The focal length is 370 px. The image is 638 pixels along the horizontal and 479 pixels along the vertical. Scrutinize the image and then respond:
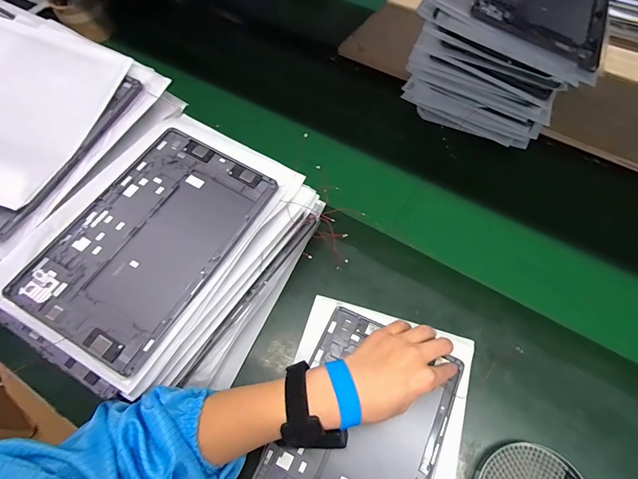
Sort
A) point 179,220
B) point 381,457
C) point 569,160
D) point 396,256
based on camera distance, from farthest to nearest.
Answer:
1. point 569,160
2. point 396,256
3. point 179,220
4. point 381,457

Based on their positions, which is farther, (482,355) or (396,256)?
(396,256)

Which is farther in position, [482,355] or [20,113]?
[20,113]

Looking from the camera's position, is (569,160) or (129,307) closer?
(129,307)

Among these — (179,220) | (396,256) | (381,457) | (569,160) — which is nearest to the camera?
(381,457)

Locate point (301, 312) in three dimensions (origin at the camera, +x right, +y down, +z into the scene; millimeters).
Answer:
(-20, 92, 466)

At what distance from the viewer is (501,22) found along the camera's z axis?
1.464 ft

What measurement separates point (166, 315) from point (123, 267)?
77mm

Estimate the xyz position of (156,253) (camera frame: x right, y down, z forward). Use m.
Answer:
(-0.177, 0.015, 0.418)

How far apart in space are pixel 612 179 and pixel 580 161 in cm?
5.4

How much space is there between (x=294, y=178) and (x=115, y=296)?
0.231m

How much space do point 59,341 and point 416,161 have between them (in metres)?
0.571

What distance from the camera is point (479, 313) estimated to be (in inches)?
17.34

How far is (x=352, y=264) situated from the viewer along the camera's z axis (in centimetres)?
48.7

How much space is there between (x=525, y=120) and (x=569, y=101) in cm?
21.3

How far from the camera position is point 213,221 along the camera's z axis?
429 mm

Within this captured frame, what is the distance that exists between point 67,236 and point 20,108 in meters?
0.293

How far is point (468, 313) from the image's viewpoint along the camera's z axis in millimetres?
441

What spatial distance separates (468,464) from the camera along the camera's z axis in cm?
37.6

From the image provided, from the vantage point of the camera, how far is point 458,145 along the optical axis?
2.050ft

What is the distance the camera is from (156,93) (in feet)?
1.650

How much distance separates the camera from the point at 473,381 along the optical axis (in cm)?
40.9

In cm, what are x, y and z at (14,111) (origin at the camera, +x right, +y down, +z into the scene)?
(-43.6, -18.4, 56.6)
